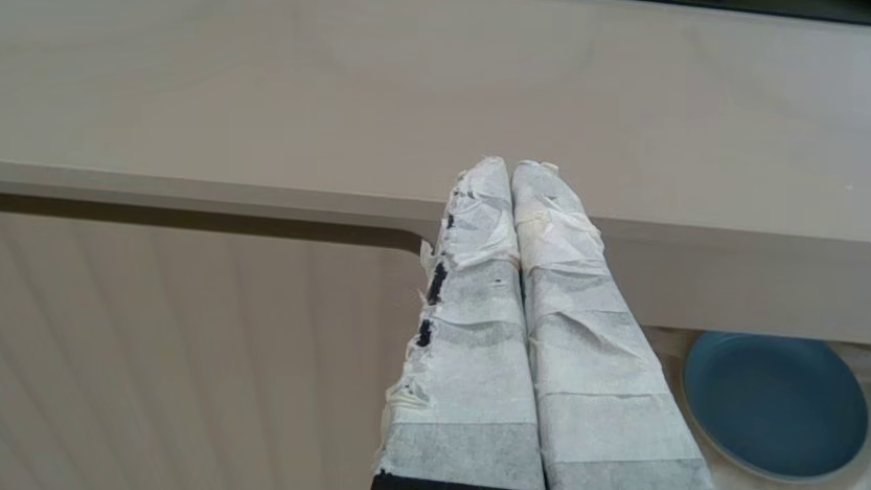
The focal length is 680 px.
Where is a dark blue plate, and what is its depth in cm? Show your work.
Pixel: (774, 393)
Edges: (688, 401), (868, 416)
Apparent size = sqrt((868 - 688)^2 + (416 - 401)^2) = 181 px
True size ≈ 18.9 cm
Depth = focal length * true size / apparent size = 680 * 18.9 / 181 = 71.0 cm
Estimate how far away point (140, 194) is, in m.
0.363
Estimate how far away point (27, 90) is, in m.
0.405
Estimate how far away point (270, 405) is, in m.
0.488
